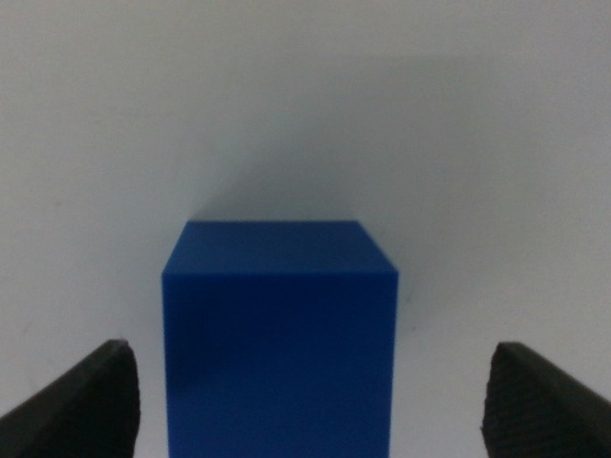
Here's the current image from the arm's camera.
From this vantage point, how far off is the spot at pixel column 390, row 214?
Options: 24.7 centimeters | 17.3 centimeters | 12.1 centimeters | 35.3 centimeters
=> 17.3 centimeters
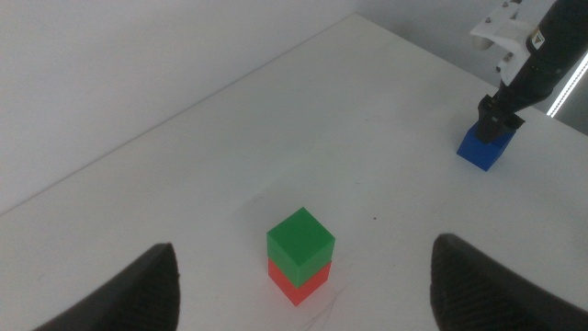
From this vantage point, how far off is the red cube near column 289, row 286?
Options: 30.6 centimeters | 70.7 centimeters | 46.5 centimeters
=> 46.5 centimeters
